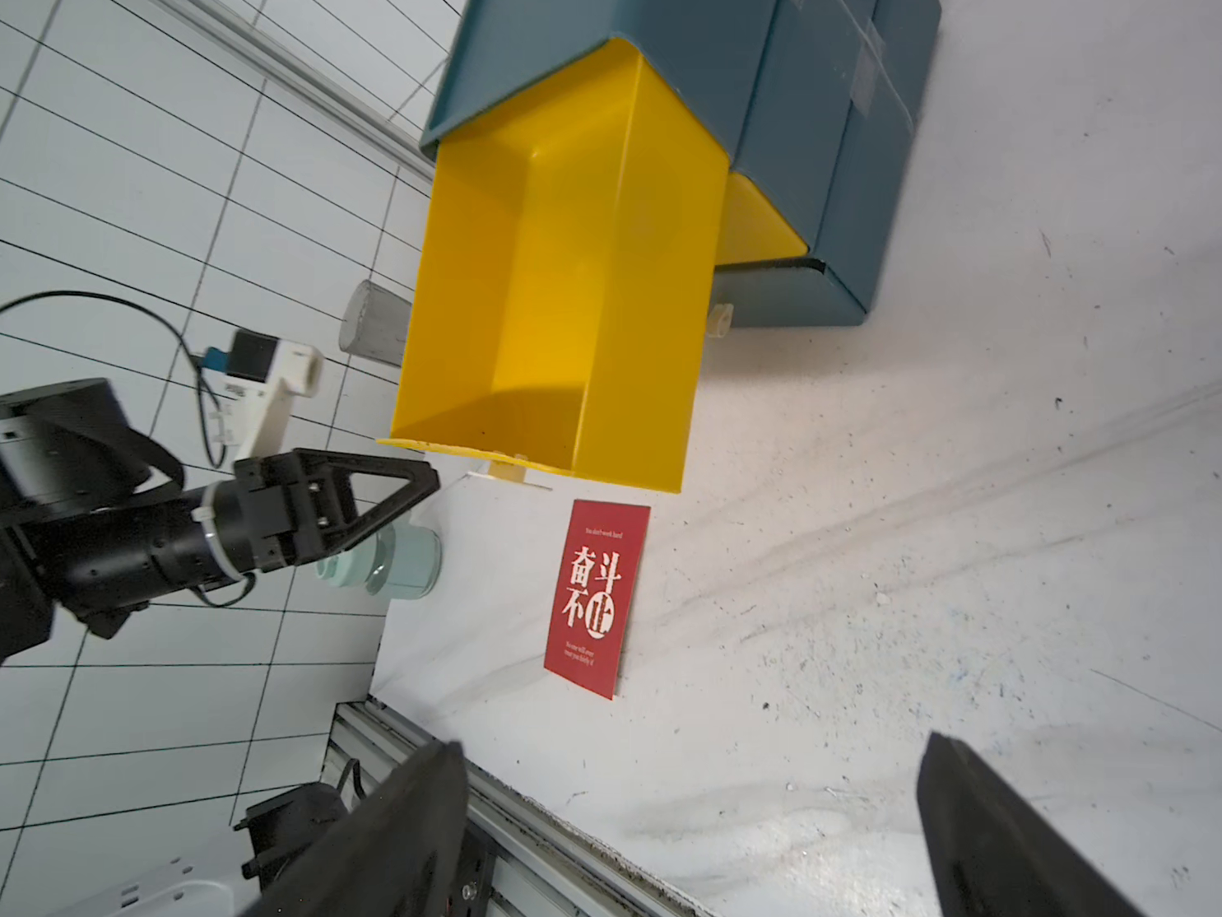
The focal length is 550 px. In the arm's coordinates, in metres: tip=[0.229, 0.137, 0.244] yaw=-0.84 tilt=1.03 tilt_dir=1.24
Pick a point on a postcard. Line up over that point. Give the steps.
Postcard: at (598, 595)
Spot straight below the gripper: (995, 728)
Offset right in the picture ~ -0.282 m
Offset up in the picture ~ 0.084 m
Picture right, in the arm's axes = (cos(yaw), sin(yaw)) = (cos(-0.84), sin(-0.84)) = (0.667, -0.745)
Picture up, in the arm's axes = (-sin(yaw), cos(yaw)) = (0.745, 0.667)
Move = offset right * picture right + offset up * picture up = -0.282 * (0.667, -0.745) + 0.084 * (0.745, 0.667) = (-0.126, 0.266) m
New position = tip + move = (0.229, 0.137) + (-0.126, 0.266) = (0.103, 0.403) m
Length of the move = sqrt((-0.126)**2 + 0.266**2) = 0.294 m
Already lined up (within 0.02 m)? 0.294 >= 0.02, so no
